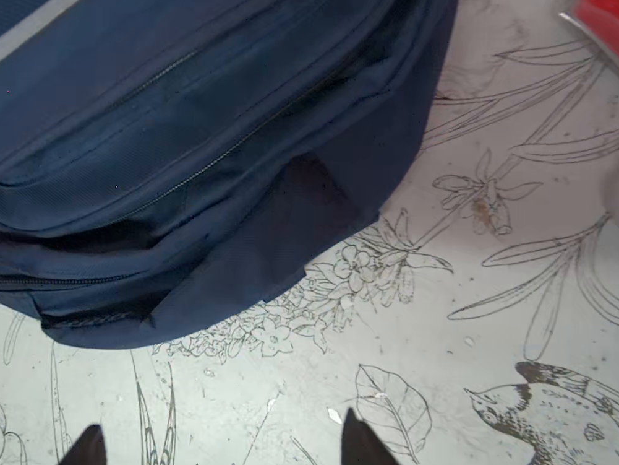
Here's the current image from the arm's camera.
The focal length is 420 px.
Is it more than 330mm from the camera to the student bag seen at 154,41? No.
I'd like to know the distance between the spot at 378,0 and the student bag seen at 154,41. About 81mm apart.
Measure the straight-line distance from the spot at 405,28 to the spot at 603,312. Best guess: 158mm.
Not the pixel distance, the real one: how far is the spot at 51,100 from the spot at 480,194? Around 204mm, point to point.
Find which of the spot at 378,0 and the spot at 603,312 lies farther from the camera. The spot at 603,312, by depth.
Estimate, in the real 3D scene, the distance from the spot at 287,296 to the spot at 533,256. My estimate is 120mm.
